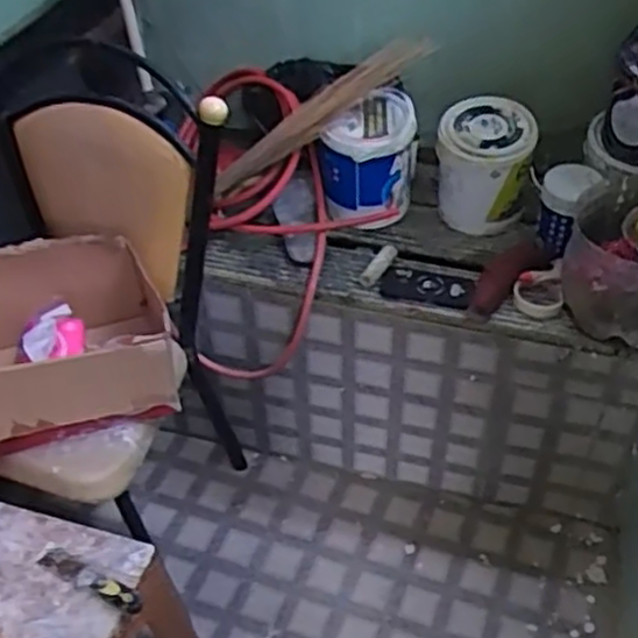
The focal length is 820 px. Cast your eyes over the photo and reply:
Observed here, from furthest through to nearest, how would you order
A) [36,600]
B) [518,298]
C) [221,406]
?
[221,406], [518,298], [36,600]

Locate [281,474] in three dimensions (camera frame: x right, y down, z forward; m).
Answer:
(-0.083, 0.346, 1.806)

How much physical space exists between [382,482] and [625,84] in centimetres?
93.8

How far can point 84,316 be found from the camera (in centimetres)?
140.8

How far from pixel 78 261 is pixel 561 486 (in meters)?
1.03

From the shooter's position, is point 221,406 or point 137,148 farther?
point 221,406

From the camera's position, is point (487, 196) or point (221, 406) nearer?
point (487, 196)

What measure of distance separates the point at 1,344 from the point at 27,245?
18.0cm

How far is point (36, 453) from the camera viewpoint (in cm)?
124.4

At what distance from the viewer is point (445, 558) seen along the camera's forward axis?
1656 millimetres

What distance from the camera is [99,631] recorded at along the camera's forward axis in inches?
43.59

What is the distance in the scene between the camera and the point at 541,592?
1585mm

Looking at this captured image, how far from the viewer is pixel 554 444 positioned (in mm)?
1564

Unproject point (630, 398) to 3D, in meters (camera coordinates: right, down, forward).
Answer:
(0.567, 0.145, 1.439)

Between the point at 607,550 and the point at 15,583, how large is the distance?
1133mm

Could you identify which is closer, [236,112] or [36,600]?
[36,600]

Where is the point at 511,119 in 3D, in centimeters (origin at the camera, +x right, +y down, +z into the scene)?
(34.4, -35.4, 145.1)

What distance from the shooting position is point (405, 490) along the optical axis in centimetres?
174.9

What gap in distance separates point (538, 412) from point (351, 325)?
397mm

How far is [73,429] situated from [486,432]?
0.78 meters

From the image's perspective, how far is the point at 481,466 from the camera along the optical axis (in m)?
1.67

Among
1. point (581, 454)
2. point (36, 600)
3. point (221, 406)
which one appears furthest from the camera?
point (221, 406)

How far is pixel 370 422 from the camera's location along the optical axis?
5.431 feet
